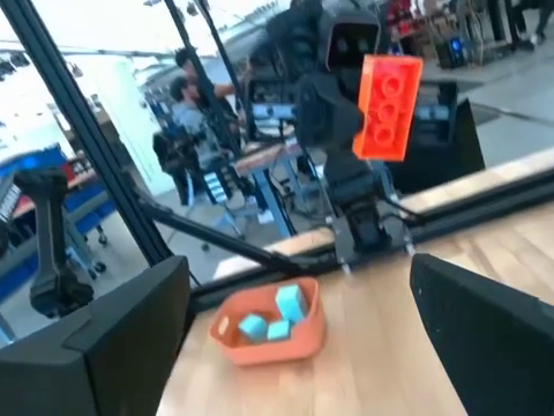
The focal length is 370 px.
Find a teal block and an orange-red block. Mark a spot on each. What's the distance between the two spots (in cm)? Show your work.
Teal block: at (289, 298), depth ≈ 50.0 cm
Orange-red block: at (391, 73), depth ≈ 22.8 cm
Offset in the image plane ≈ 21.2 cm
Depth offset = 50.0 - 22.8 = 27.2 cm
Total distance = √(offset in the image plane² + depth offset²) = √(21.2² + 27.2²) = 34.5 cm
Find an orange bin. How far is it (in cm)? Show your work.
Location: (253, 301)
Opposite edges: (212, 336), (324, 313)
Span in pixels = √((324 - 212)² + (336 - 313)²) = 114 px
Real span ≈ 16.0 cm
Distance = focal length × real span / span in pixels = 370 × 16.0 / 114 = 51.9 cm
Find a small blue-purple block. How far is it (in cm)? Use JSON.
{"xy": [253, 325], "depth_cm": 53.0}
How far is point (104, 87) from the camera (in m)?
4.71
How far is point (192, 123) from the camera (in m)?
2.21
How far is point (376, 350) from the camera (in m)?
0.44
